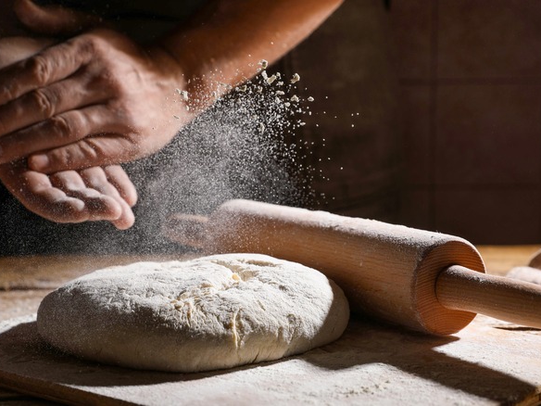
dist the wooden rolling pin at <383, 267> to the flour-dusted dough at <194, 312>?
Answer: 6.7 in
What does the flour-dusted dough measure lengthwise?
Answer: 8.8 in
